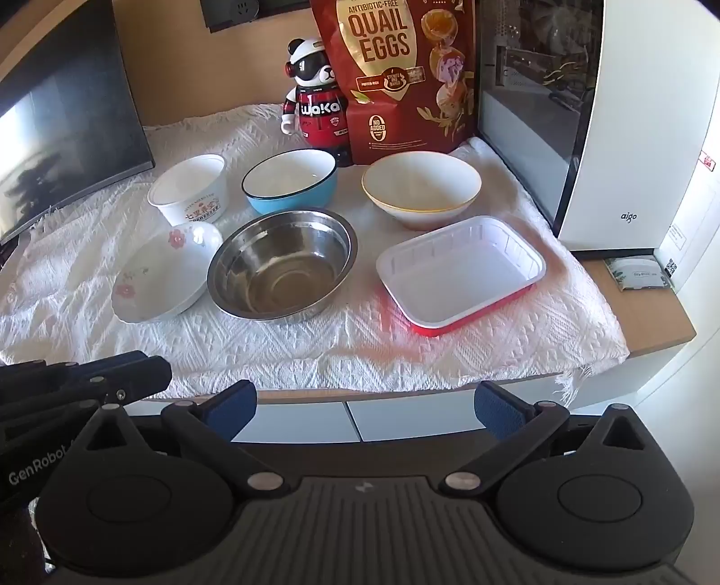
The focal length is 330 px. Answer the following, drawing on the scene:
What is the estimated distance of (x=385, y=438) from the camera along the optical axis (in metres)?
0.375

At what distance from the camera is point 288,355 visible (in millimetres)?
336

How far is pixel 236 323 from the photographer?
0.369m

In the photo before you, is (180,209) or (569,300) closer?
(569,300)

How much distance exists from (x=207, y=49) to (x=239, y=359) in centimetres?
61.0

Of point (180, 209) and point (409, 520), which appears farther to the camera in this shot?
point (180, 209)

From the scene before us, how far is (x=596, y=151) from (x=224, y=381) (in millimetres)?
448

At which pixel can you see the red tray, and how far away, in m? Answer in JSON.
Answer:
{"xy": [459, 279], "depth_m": 0.372}

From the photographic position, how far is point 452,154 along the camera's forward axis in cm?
53.8

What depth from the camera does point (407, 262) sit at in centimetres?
38.3

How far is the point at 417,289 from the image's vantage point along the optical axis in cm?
37.1

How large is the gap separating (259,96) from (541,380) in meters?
0.690

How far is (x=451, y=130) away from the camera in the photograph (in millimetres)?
522

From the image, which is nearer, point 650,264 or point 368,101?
point 650,264

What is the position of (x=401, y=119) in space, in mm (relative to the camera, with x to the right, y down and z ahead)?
(60, -293, 473)

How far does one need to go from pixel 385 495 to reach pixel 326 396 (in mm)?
266

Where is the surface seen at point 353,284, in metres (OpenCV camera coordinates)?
(-0.011, -0.024, 0.386)

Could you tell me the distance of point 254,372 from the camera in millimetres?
323
